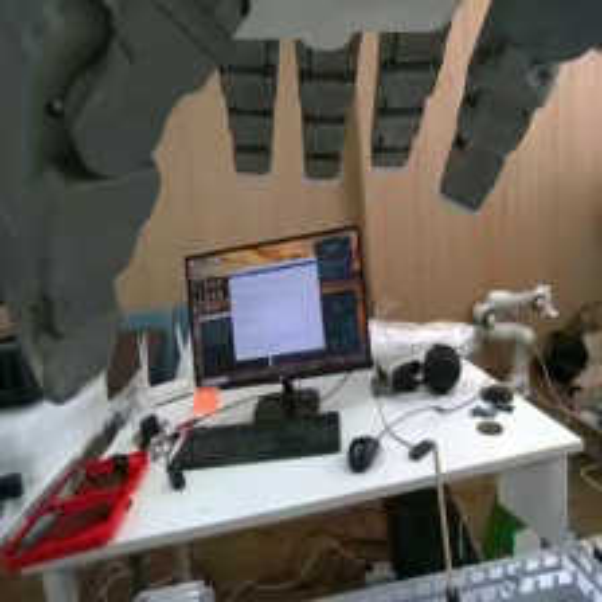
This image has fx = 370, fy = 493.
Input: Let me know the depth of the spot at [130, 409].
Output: 112.5 cm
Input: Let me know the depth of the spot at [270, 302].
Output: 110.2 cm
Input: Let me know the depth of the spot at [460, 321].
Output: 266.5 cm
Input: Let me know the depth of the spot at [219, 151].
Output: 258.0 cm
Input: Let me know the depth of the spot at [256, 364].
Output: 110.1 cm
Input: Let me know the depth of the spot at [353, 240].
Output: 108.2 cm
